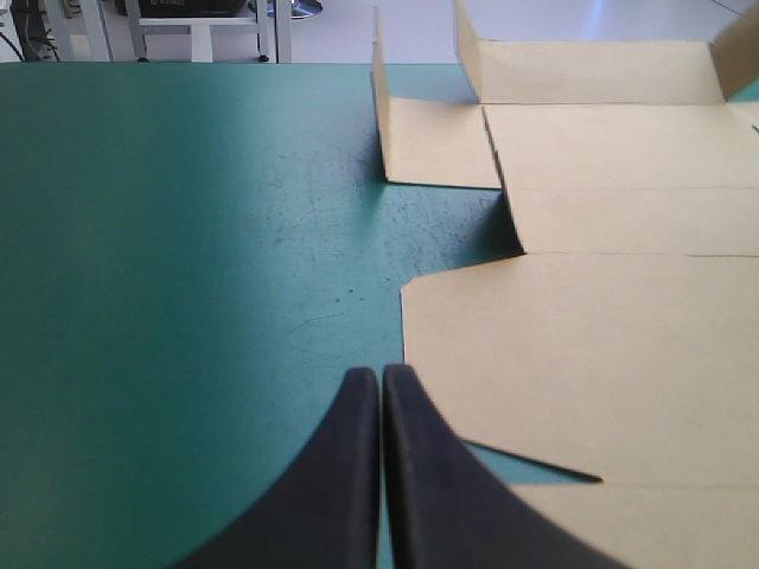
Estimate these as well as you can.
Relative to where the hand is now, is the box at (593,333) left or right?
A: right
B: left
A
With 17 centimetres more along my pointing direction, would I still be short of the box at (593,333)?
A: Yes
B: No
A
